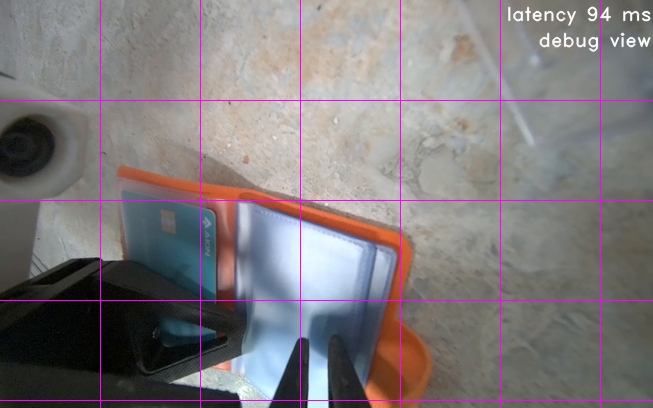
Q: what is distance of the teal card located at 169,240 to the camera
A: 113 mm
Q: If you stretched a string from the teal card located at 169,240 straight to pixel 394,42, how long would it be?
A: 121 mm
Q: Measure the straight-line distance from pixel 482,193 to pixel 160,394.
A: 113 mm
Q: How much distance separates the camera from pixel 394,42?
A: 70 mm
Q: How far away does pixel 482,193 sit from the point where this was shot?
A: 67 mm
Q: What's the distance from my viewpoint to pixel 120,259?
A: 195 mm
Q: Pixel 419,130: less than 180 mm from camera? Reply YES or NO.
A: YES
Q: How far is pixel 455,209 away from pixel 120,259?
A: 246 mm
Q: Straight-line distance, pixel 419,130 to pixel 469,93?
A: 15 mm
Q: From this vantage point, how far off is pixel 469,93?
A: 64 mm
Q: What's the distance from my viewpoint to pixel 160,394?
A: 71 mm
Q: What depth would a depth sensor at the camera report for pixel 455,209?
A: 71 mm
